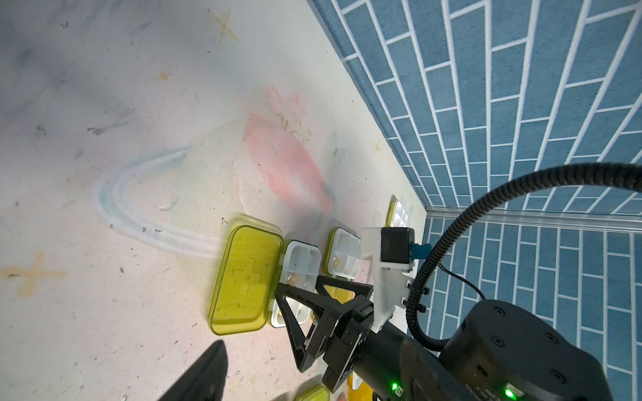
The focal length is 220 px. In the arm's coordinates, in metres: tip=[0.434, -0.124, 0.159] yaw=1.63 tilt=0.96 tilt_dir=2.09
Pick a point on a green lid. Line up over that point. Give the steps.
Green lid: pixel (248, 274)
Going straight down, the gripper lands at: (175, 269)
Error right in the picture: about 0.067 m
Error up in the picture: about -0.022 m
Picture right, in the arm's axes = (cos(yaw), sin(yaw)) = (cos(1.63), sin(1.63)) = (-0.059, 0.998)
Picture up, in the arm's axes = (-sin(yaw), cos(yaw)) = (-0.998, -0.059)
Move = error right * picture right + error up * picture up = 0.067 * (-0.059, 0.998) + (-0.022) * (-0.998, -0.059) = (0.018, 0.068) m
Goal = tip + move = (0.434, -0.124) + (0.018, 0.068) = (0.452, -0.056) m
Distance to move = sqrt(0.018^2 + 0.068^2) = 0.070 m
Lined up before the move (within 0.02 m)? 0.070 >= 0.02, so no
